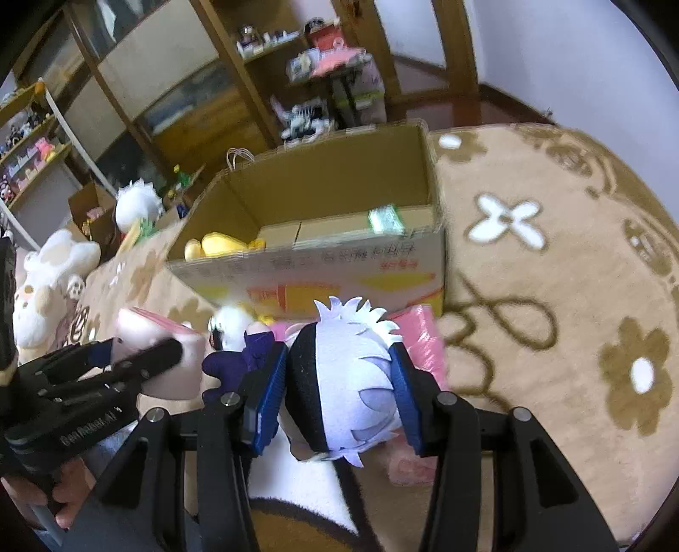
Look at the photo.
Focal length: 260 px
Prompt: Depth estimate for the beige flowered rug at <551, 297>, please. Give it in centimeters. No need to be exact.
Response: 18 centimeters

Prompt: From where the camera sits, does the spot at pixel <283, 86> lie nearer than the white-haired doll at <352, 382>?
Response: no

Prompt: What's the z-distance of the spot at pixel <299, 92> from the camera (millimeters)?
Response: 1186 millimeters

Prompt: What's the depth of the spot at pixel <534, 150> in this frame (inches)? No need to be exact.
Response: 11 inches

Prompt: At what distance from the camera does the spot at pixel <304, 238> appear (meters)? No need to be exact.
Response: 0.32 meters

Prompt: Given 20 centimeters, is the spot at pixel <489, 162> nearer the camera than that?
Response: no

